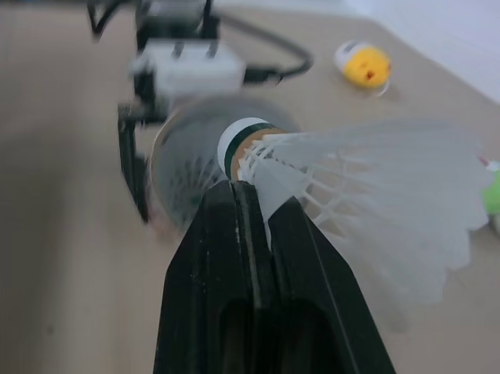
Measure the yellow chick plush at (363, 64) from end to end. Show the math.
True size ≈ 9.1 cm
Endpoints: (336, 51), (389, 77)
Apparent size = √((389 - 336)² + (77 - 51)²) = 59 px
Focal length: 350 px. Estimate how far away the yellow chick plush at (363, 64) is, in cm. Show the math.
Depth = focal length × true size / apparent size = 350 × 9.1 / 59 = 54.0 cm
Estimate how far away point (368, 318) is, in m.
0.057
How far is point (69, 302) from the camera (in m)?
0.241
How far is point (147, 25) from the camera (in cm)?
25.9
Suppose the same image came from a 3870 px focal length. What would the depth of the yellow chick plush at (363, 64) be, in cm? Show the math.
Depth = focal length × true size / apparent size = 3870 × 9.1 / 59 = 596.9 cm
